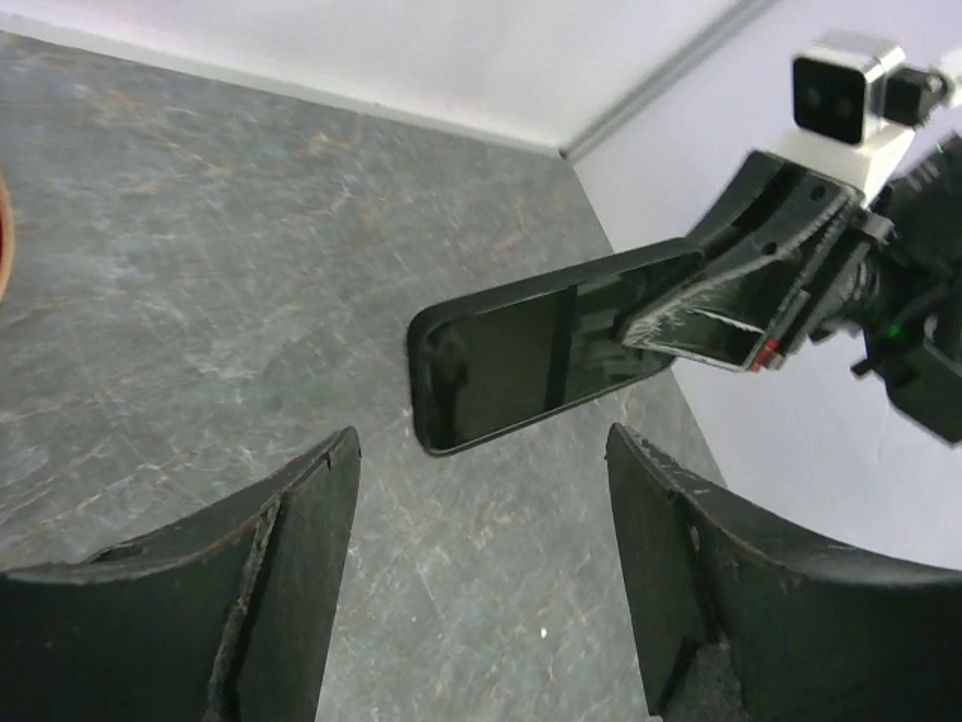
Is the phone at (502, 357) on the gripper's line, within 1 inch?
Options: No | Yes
No
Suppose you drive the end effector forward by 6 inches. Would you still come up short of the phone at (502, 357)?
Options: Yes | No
No
